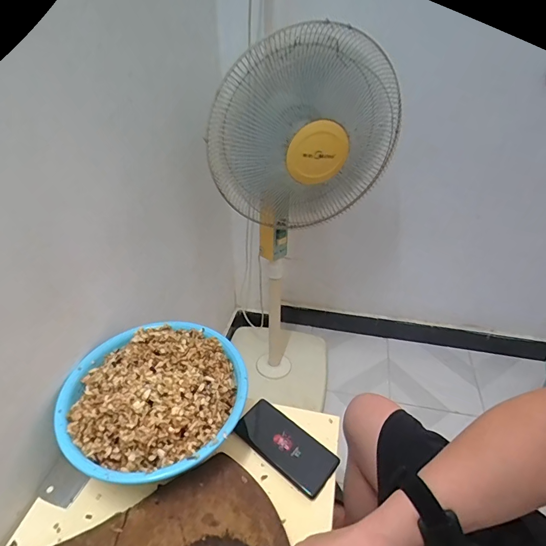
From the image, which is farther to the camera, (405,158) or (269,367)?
(269,367)

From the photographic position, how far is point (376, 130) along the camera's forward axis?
30.32 inches

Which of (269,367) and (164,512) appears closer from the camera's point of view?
(164,512)

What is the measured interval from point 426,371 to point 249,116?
1.021 m

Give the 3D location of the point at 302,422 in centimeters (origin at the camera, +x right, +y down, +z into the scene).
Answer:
(4.8, 24.5, 61.5)

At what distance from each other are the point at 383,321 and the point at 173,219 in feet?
2.679

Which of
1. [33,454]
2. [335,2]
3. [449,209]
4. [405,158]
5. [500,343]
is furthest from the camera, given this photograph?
[500,343]

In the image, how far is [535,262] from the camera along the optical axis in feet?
4.125

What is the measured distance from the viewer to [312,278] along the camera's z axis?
1.332 m

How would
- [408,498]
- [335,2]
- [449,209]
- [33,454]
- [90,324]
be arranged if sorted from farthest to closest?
[449,209] → [335,2] → [90,324] → [33,454] → [408,498]

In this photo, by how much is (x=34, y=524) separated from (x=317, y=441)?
405 millimetres

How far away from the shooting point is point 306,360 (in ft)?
4.114

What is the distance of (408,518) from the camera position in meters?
0.339

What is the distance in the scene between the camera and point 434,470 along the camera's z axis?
1.185 ft

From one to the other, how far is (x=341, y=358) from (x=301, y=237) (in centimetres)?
43.6

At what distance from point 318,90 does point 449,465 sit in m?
0.670

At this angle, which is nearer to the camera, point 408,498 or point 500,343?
point 408,498

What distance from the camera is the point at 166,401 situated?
1.671 ft

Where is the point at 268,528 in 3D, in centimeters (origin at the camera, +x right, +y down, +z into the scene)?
(-0.6, 32.0, 47.0)

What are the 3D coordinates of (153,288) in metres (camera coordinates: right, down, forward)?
(-0.275, 0.036, 0.863)

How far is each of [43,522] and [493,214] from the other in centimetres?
123.9

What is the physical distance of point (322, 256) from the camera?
4.190 feet

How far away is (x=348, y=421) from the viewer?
666 millimetres
